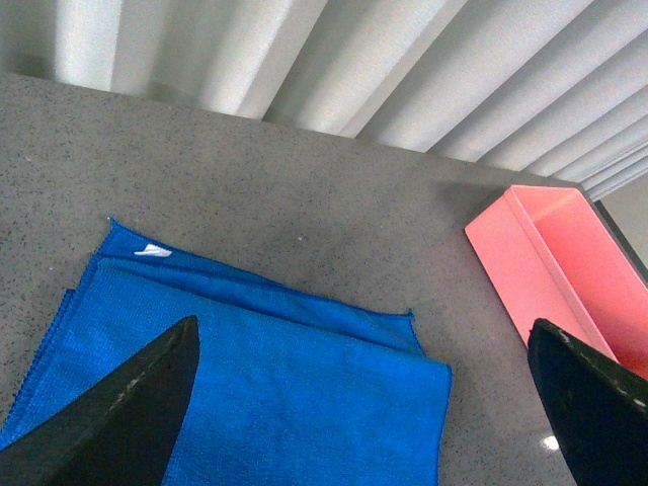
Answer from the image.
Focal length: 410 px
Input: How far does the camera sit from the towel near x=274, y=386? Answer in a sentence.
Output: The depth of the towel near x=274, y=386 is 34.4 centimeters.
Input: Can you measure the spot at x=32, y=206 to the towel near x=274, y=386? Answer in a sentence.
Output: Between the spot at x=32, y=206 and the towel near x=274, y=386, the distance is 24.6 centimeters.
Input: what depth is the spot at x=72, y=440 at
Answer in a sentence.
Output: The depth at the spot at x=72, y=440 is 6.1 centimeters.
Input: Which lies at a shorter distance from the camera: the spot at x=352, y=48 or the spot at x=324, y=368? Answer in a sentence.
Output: Out of the spot at x=352, y=48 and the spot at x=324, y=368, closest to the camera is the spot at x=324, y=368.
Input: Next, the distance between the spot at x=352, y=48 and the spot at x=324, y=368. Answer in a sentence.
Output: Measured in 3D, the distance from the spot at x=352, y=48 to the spot at x=324, y=368 is 37.1 centimeters.
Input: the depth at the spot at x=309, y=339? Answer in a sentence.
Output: The distance between the lens and the spot at x=309, y=339 is 37.9 centimeters.
